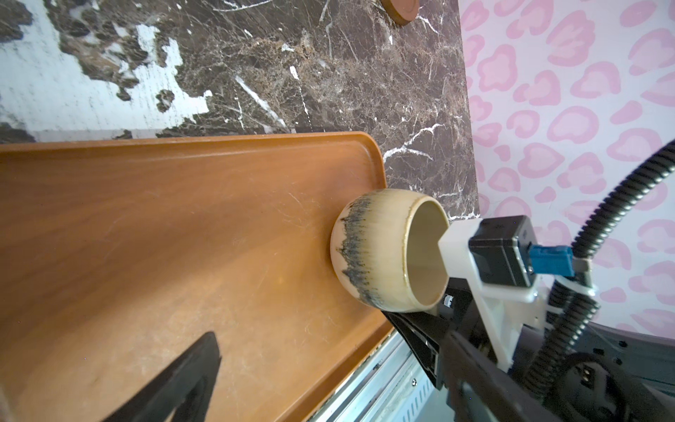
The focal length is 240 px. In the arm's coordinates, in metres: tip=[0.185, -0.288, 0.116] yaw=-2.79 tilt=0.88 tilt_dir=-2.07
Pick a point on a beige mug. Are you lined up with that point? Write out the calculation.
Beige mug: at (390, 227)
Going straight down, the gripper lands at: (228, 294)
Offset right in the image ≈ 0.088 m
Offset up in the image ≈ 0.045 m
Image right, in the arm's axes = (cos(yaw), sin(yaw)) = (cos(-2.79), sin(-2.79)) = (-0.939, -0.344)
Image up, in the arm's axes = (-sin(yaw), cos(yaw)) = (0.344, -0.939)
Move = offset right × image right + offset up × image up = 0.088 × (-0.939, -0.344) + 0.045 × (0.344, -0.939) = (-0.067, -0.073) m
Target = tip + move = (0.185, -0.288) + (-0.067, -0.073) = (0.118, -0.361) m
Length of the move = √((-0.067)² + (-0.073)²) = 0.099 m
Lined up (within 0.02 m)? 0.099 ≥ 0.02, so no
